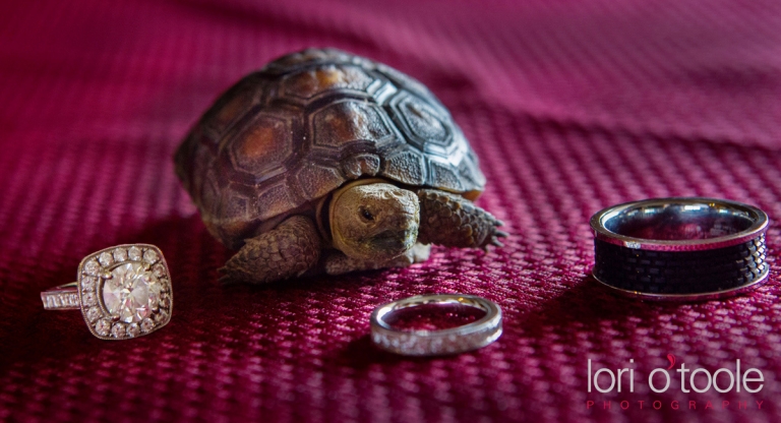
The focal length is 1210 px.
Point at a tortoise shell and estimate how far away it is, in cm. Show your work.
Location: (316, 140)
Edges: (176, 162), (451, 119)
Size in pixels = √((451 - 176)² + (162 - 119)²) = 278 px
Actual size ≈ 4.2 cm
Distance from the camera = focal length × actual size / size in pixels = 1210 × 4.2 / 278 = 18.3 cm
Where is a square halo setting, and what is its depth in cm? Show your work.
Location: (125, 291)
Edges: (93, 334), (158, 248)
Size in pixels = √((158 - 93)² + (334 - 248)²) = 108 px
Actual size ≈ 1.4 cm
Distance from the camera = focal length × actual size / size in pixels = 1210 × 1.4 / 108 = 15.7 cm
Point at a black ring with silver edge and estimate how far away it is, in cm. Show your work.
Location: (680, 248)
Edges: (595, 248), (764, 248)
Size in pixels = 764 - 595 = 169 px
Actual size ≈ 2.2 cm
Distance from the camera = focal length × actual size / size in pixels = 1210 × 2.2 / 169 = 15.8 cm
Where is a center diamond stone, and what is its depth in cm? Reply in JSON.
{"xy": [131, 292], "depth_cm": 16.0}
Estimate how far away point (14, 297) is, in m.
0.182
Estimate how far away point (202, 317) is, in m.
0.168
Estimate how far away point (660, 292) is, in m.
0.159
